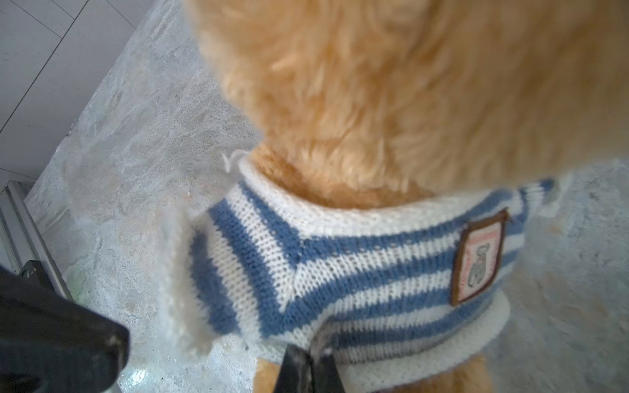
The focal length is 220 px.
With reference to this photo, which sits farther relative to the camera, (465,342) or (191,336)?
(465,342)

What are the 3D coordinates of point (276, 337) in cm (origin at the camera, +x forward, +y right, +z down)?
(7.7, -0.9, 4.1)

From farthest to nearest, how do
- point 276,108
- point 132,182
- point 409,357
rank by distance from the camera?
point 132,182 → point 409,357 → point 276,108

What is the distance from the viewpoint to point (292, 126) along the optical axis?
62 millimetres

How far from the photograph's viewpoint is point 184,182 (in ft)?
0.85

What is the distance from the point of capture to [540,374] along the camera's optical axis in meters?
0.13

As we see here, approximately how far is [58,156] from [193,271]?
493 millimetres

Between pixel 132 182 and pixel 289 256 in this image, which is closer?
pixel 289 256

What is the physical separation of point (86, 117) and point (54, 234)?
184 mm

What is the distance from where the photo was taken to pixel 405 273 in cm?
7.3

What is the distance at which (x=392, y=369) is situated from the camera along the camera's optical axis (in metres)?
0.08

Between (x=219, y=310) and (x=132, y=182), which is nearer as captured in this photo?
(x=219, y=310)

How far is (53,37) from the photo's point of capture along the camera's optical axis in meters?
0.36

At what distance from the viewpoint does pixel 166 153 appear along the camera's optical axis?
0.922ft

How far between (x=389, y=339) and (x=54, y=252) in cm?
45.0

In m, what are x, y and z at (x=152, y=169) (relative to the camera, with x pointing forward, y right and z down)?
(0.283, -0.193, -0.051)

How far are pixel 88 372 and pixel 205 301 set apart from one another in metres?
0.03

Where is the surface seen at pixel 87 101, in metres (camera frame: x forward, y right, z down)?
(0.382, -0.370, -0.179)

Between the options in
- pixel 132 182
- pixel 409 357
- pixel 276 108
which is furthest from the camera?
pixel 132 182

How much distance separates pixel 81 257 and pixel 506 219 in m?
0.42

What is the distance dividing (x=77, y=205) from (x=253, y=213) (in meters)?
0.39

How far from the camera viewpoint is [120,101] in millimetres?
346

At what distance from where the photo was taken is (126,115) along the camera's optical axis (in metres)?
0.33
